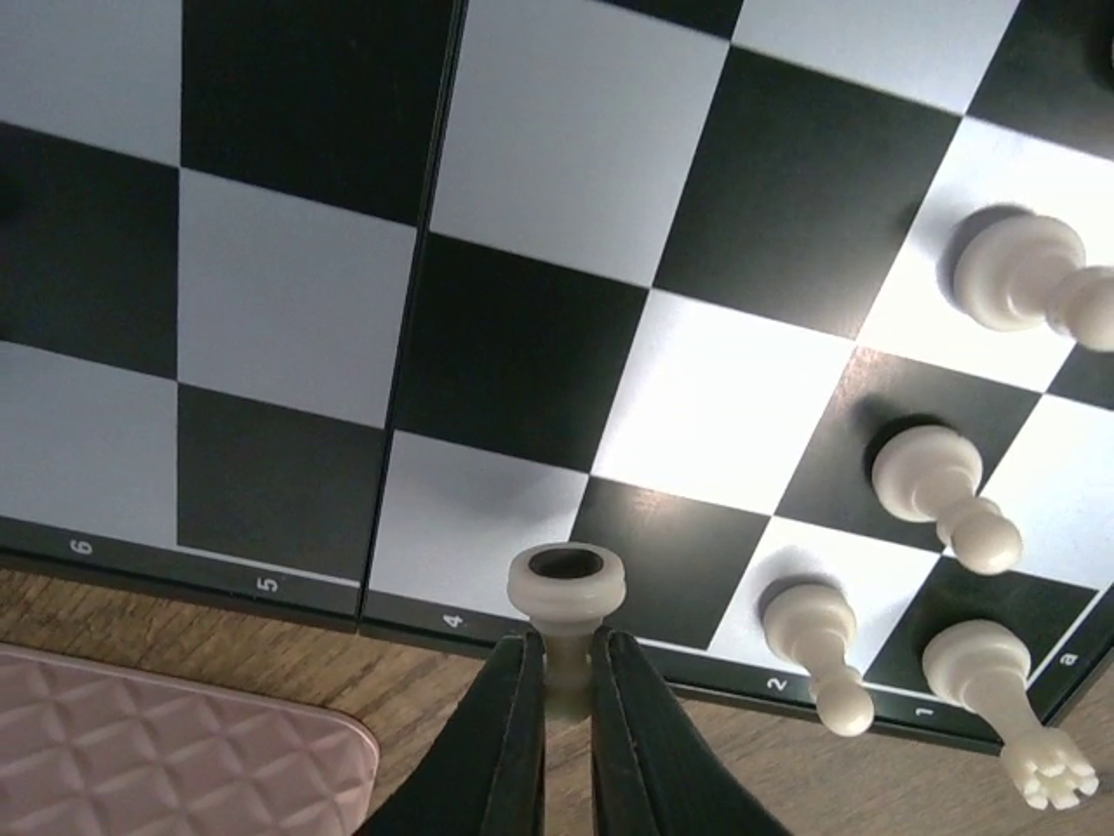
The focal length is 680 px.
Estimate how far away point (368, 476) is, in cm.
11.0
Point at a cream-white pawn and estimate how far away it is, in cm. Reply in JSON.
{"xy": [566, 587], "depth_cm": 8.6}
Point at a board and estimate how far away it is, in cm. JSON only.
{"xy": [395, 295], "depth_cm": 9.6}
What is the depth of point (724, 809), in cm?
5.4
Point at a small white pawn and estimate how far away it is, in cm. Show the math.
Pixel: (1022, 274)
Opposite edges: (1031, 326), (1052, 219)
Size in pixels = √((1052 − 1031)² + (326 − 219)²) = 109 px
True size ≈ 1.4 cm
Distance = focal length × true size ÷ size in pixels = 680 × 1.4 ÷ 109 = 8.7 cm
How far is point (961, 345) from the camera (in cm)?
10.0
